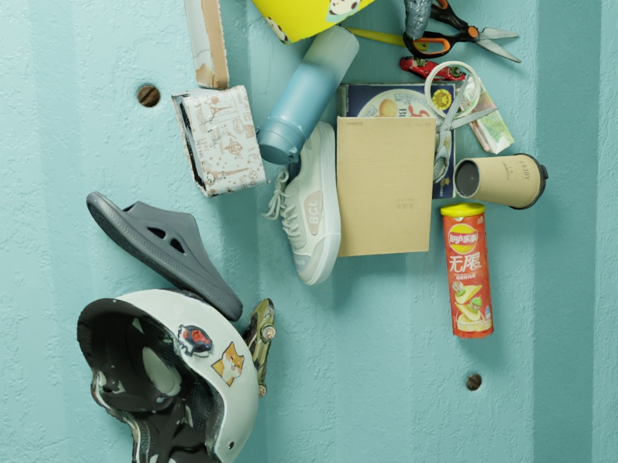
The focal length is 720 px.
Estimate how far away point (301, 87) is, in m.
0.956
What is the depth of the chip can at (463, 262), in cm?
115.8
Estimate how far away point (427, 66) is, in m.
1.087
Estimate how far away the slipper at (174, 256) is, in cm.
98.0
